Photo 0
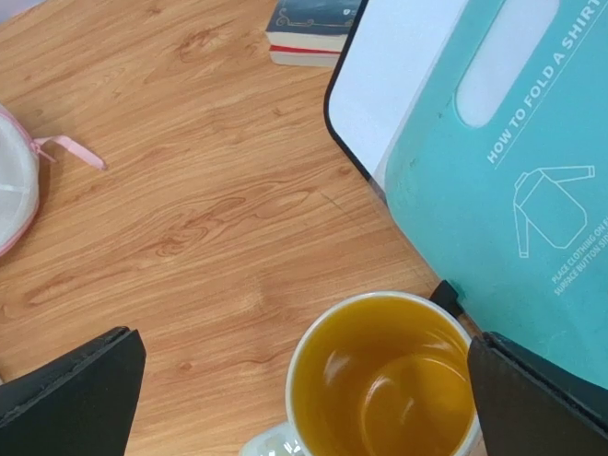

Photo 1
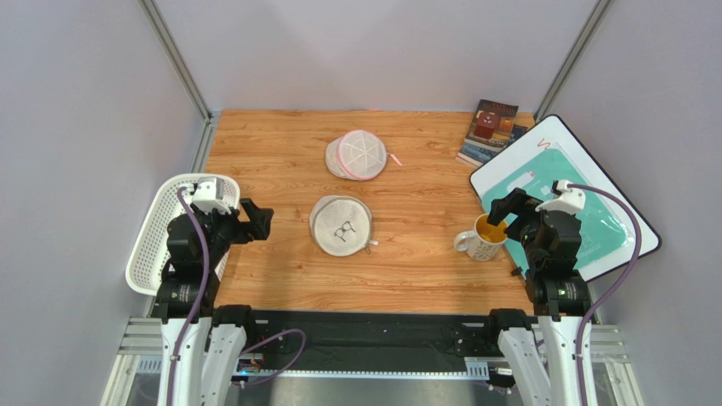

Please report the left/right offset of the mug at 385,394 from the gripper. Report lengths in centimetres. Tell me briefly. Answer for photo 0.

4.9 centimetres right to line up with the mug at 385,394.

